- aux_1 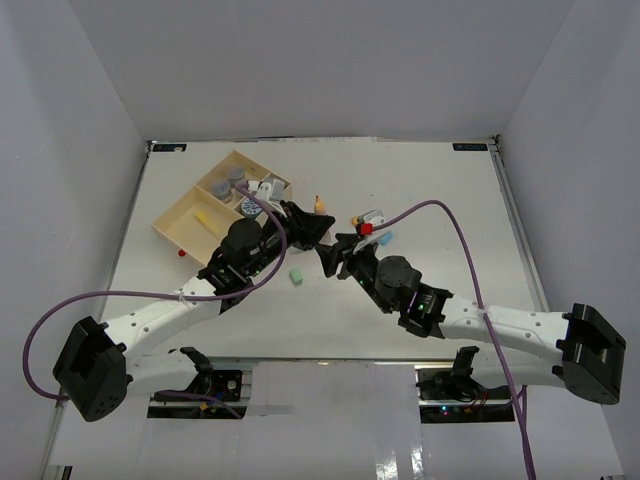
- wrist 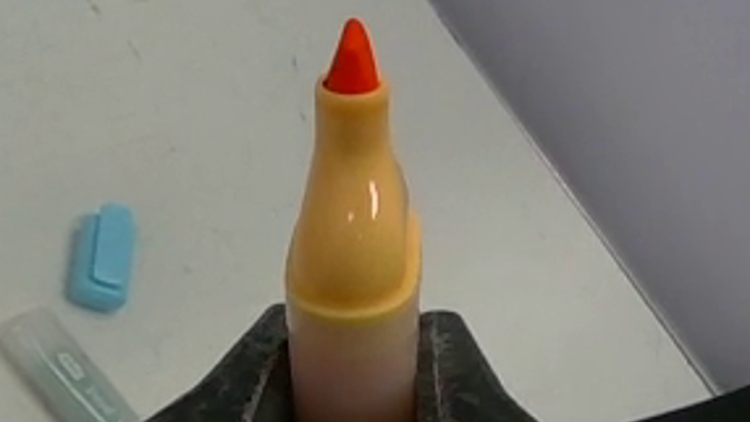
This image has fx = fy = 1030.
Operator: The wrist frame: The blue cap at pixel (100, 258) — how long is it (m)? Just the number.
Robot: 0.047
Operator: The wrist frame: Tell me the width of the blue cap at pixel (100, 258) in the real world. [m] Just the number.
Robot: 0.026
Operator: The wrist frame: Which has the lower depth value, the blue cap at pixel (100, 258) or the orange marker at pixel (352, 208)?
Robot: orange marker
